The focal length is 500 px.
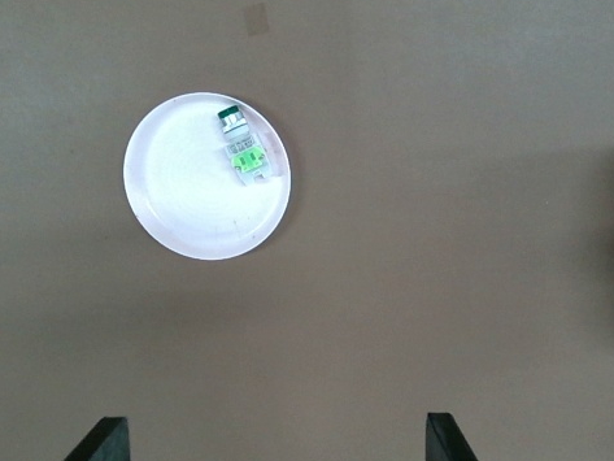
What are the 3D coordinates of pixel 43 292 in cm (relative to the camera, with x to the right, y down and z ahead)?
(-32.3, 7.6, 61.7)

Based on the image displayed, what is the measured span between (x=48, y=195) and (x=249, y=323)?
0.28 meters

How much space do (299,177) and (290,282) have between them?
12.6 cm

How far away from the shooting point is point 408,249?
1.928 feet

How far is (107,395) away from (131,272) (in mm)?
174

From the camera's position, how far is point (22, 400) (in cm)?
65.2

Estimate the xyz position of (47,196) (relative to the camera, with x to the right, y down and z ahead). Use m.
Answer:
(-0.303, -0.039, 0.589)

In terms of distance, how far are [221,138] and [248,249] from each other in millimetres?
129

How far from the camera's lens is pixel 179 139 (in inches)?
22.27

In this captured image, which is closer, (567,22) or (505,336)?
(567,22)

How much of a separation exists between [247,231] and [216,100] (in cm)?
15.0

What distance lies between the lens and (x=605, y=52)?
20.89 inches

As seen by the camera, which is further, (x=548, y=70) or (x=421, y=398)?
(x=421, y=398)

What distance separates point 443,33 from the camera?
532 mm

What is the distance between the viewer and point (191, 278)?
60.5cm

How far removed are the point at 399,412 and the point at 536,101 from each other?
0.41 metres

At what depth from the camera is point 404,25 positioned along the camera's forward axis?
53.2 centimetres

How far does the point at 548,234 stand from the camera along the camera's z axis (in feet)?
1.90

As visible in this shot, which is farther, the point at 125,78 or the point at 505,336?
the point at 505,336

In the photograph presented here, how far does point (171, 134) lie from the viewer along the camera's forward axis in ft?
1.85

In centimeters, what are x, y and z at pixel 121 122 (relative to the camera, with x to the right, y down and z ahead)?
(-20.8, -12.1, 56.6)
